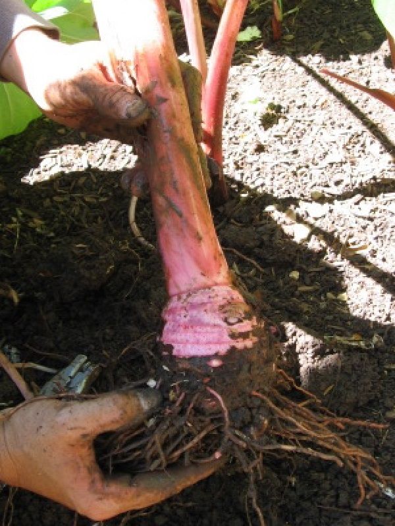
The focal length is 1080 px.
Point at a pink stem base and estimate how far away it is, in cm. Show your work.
Position in the image: (208, 323)
Opposite edges: (164, 327), (255, 319)
Size in pixels = √((255 − 164)² + (327 − 319)²) = 91 px
True size ≈ 7.0 cm
Depth = focal length × true size ÷ size in pixels = 1080 × 7.0 ÷ 91 = 83.1 cm
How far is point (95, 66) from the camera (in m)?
0.833
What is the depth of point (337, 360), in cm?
90.7
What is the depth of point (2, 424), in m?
0.822
